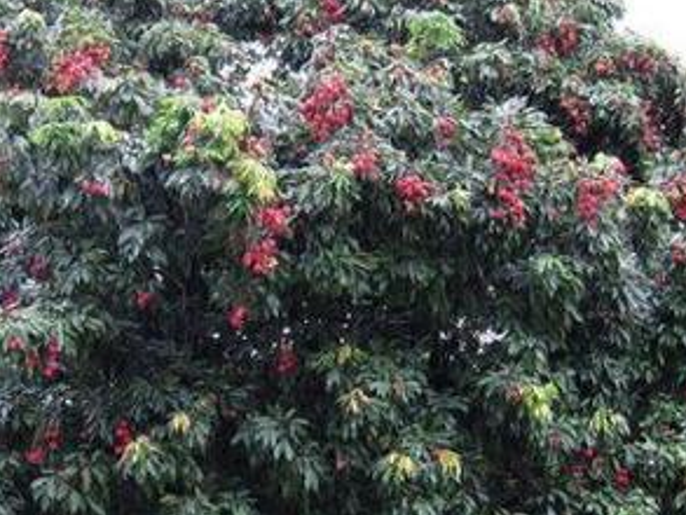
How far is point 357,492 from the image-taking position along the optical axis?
8.18m

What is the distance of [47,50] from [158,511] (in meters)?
3.52

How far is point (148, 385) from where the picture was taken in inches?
319

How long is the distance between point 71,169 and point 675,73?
15.5ft

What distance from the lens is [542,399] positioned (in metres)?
7.94

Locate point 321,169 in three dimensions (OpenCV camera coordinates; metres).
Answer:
(-0.11, -0.47, 7.80)

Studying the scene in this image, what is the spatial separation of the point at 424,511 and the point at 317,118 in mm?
2241

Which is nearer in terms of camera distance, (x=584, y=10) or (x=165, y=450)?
(x=165, y=450)

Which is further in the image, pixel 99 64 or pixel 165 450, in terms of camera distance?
pixel 99 64

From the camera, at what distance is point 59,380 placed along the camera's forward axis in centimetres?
838

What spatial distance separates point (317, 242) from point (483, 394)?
4.26 ft

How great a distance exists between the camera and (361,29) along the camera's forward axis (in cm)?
1041

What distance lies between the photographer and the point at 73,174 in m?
7.98

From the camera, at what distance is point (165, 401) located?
799cm

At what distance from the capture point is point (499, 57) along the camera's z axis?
32.6 feet

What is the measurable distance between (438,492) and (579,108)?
3.31 metres

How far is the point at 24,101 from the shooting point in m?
8.26

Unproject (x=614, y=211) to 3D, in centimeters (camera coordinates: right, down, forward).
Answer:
(157, -26, 851)

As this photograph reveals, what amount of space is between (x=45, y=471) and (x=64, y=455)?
137mm

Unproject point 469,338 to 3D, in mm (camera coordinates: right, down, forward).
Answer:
(757, 485, 8778)
